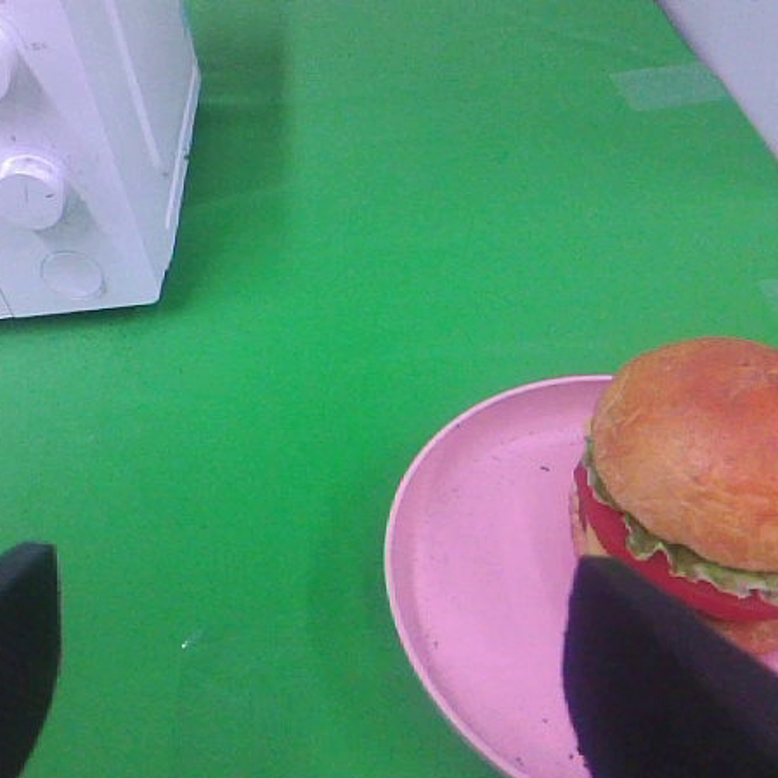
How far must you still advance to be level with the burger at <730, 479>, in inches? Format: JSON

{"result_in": 5.5}

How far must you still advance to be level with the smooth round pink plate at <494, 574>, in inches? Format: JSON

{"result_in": 8.6}

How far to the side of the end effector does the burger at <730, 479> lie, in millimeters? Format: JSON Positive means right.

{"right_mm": 131}

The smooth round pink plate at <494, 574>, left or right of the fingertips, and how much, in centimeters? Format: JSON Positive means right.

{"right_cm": 8.0}

